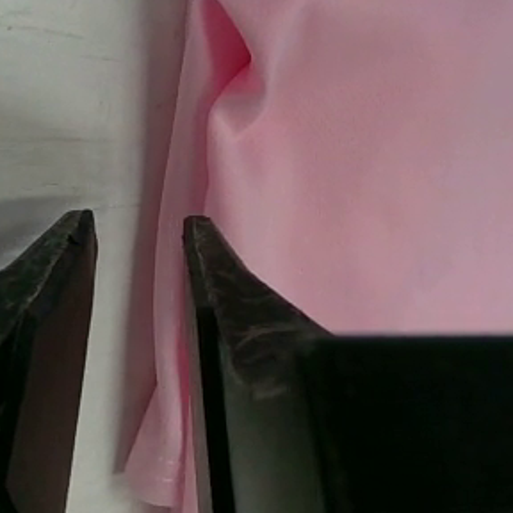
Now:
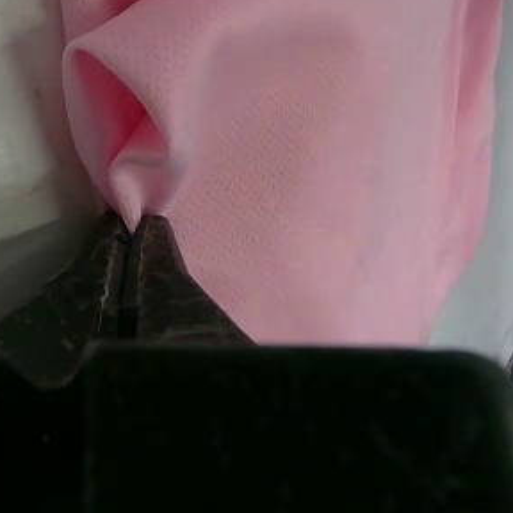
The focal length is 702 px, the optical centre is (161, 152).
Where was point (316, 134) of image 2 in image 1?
[405, 134]
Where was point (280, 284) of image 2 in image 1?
[347, 256]
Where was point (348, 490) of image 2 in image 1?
on the gripper
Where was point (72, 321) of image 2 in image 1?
on the gripper
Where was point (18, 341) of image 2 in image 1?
on the gripper
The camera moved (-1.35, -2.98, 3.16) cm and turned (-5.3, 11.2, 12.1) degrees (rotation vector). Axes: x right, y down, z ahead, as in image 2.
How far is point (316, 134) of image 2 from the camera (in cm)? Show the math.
In image 1: (405, 134)
Lens distortion: small
Corrected for the turn = (405, 134) rotated by (5.3, -11.2, -12.1) degrees = (246, 36)
Parallax in y = 36 - 134 = -98 px
Pixels from centre = 36 - 152 = -116 px
Depth = (focal length * move down - pixels from centre * move ahead) / parallax = (702 * (-2.98) - (-116) * 3.16) / (-98) = (-2091.96 - (-366.56)) / (-98) = -1725.4 / (-98) = 17.6 cm
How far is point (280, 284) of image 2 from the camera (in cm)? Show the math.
In image 1: (347, 256)
Lens distortion: small
Corrected for the turn = (347, 256) rotated by (5.3, -11.2, -12.1) degrees = (216, 163)
Parallax in y = 163 - 284 = -121 px
Pixels from centre = 163 - 152 = 11 px
Depth = (focal length * move down - pixels from centre * move ahead) / parallax = (702 * (-2.98) - 11 * 3.16) / (-121) = (-2091.96 - 34.76) / (-121) = -2126.72 / (-121) = 17.6 cm
